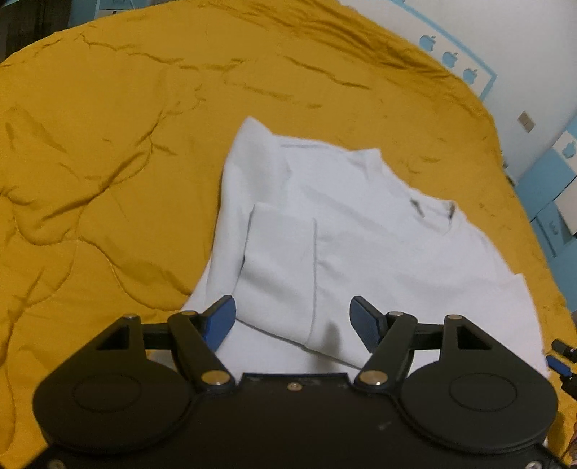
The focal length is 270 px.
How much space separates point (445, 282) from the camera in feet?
0.85

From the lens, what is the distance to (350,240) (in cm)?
23.6

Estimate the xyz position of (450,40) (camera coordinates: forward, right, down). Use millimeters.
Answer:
(1081, 889, -1158)

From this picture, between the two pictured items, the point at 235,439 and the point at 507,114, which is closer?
the point at 235,439

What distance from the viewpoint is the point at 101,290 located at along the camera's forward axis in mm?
134

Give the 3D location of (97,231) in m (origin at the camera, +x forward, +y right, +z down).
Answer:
(0.152, -0.139, -0.005)

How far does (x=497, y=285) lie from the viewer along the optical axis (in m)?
0.30

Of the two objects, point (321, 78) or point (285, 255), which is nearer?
point (285, 255)

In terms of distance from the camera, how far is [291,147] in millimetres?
286

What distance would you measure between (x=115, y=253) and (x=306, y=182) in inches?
7.11

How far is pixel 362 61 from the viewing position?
925mm

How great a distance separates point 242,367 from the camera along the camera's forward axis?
13.9 cm

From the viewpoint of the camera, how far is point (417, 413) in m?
0.05

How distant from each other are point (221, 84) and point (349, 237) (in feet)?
0.95

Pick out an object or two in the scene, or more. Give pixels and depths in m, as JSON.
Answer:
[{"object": "small white T-shirt", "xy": [361, 231], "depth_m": 0.251}, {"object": "mustard-yellow bedspread", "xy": [108, 144], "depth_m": 0.196}]

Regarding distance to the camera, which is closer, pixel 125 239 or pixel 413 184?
pixel 125 239

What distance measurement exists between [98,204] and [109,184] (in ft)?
0.08

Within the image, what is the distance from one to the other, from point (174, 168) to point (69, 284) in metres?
0.13
